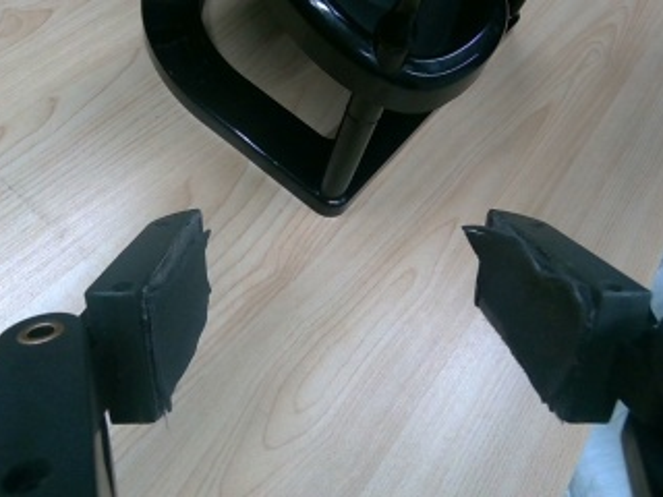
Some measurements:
- Camera distance of the surface at column 150, row 346 (cm)?
- Around 7.4 centimetres.
- in the picture how much farther away the surface at column 117, row 241 is than the surface at column 390, row 98
[cm]
- Around 4.6 centimetres.
- Camera-to-surface at column 158, row 65 range (cm)?
- Around 28.1 centimetres.
- What depth would a depth sensor at the camera report for the surface at column 469, row 402 (cm)?
- Around 23.9 centimetres.
- Out of the surface at column 199, row 384 and the surface at column 119, row 330, which is closer in?
- The surface at column 119, row 330.
- In the actual world, the surface at column 390, row 98 is how far from the surface at column 150, row 346 (cm)?
- Around 14.6 centimetres.
